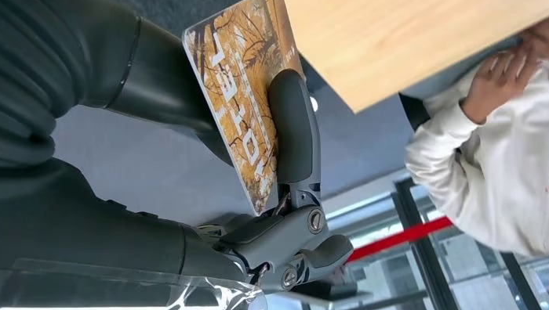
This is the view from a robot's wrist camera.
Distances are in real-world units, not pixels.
Q: Measure the straight-line distance from the point at (x=530, y=54) to the point at (x=512, y=68).
A: approx. 3.2 centimetres
Q: Please tell me the depth of the point at (x=518, y=176) as seen from the camera.
A: approx. 56.5 centimetres
Q: I'd like the distance from the camera to the point at (x=512, y=68).
A: approx. 50.2 centimetres
Q: What is the distance between the camera and the point at (x=533, y=58)?
A: approx. 49.5 centimetres
Q: What's the range from the camera to the point at (x=530, y=54)?
A: approx. 49.6 centimetres
